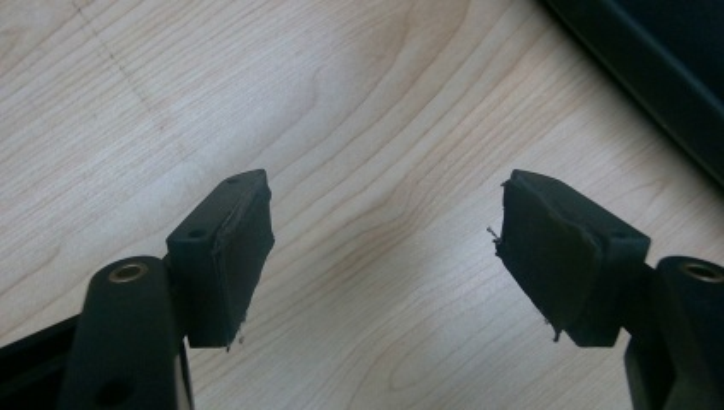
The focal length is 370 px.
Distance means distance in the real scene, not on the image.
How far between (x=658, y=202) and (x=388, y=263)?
12.6 centimetres

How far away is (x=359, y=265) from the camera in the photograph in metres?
0.16

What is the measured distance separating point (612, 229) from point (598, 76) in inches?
5.27

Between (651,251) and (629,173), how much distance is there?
3.6cm

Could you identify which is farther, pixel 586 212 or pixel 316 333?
pixel 316 333

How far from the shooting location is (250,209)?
0.09 meters

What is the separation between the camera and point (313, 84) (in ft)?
0.55

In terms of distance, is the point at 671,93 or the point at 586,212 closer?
the point at 586,212

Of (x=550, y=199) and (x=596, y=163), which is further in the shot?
(x=596, y=163)

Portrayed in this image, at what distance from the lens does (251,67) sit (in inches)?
6.60

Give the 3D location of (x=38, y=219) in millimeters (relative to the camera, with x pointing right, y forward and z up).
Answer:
(-139, 158, -7)

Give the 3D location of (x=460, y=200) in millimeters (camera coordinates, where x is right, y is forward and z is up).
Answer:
(44, 164, 2)

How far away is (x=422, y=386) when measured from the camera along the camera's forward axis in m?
0.15

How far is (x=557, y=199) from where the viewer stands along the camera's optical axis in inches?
3.44

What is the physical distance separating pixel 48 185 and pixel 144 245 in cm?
5.0

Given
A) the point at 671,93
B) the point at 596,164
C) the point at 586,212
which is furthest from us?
the point at 596,164

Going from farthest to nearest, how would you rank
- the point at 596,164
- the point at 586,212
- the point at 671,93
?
the point at 596,164, the point at 671,93, the point at 586,212

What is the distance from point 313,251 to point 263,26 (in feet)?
0.35

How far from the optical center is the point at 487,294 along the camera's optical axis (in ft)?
0.52

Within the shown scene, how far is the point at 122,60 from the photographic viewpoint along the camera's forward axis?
0.545 feet

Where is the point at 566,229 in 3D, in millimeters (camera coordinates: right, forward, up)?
(44, 79, -5)

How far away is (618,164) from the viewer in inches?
6.59

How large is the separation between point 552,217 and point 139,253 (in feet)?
0.52
